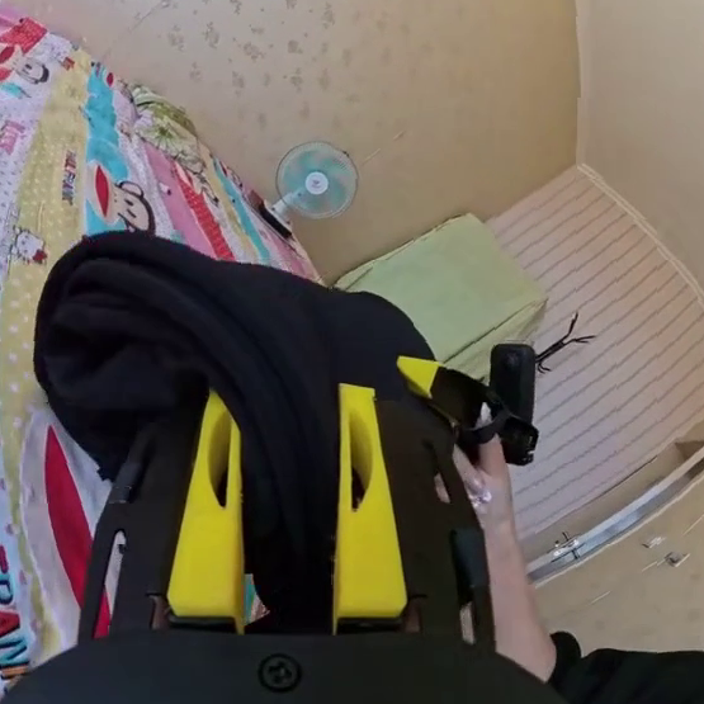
**Question:** Next, the distance between the surface at (426, 537) and the surface at (387, 537). Give it in inches.
**Answer:** 0.4 inches

**Question:** Find the depth of the surface at (387, 537). Give it in inches.
**Answer:** 2.8 inches

**Question:** Could you estimate how far the surface at (426, 537) is from the camera? Give it in inches.
**Answer:** 2.9 inches

**Question:** From the camera's point of view, which is nearer: the surface at (130, 168) or the surface at (549, 407)?
**Answer:** the surface at (130, 168)

**Question:** Tell me the distance from the viewpoint to the surface at (519, 206). Give it in inches.
**Answer:** 104.2 inches

**Question:** The surface at (197, 217): more than 40 inches from the lens or not?
**Answer:** no

